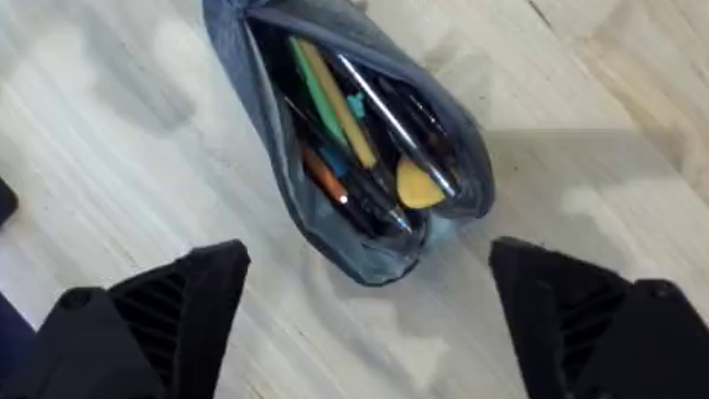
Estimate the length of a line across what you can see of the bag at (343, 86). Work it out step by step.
True size ≈ 8.8 cm
Opposite edges: (265, 145), (395, 47)
Apparent size = √((395 − 265)² + (145 − 47)²) = 163 px
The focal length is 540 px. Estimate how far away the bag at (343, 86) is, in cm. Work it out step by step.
Distance from the camera = focal length × true size ÷ apparent size = 540 × 8.8 ÷ 163 = 29.2 cm
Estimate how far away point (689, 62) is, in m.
0.337
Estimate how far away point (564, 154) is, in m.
0.357
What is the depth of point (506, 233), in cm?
37.1
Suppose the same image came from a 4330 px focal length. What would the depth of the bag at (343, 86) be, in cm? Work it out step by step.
Distance from the camera = focal length × true size ÷ apparent size = 4330 × 8.8 ÷ 163 = 233.8 cm
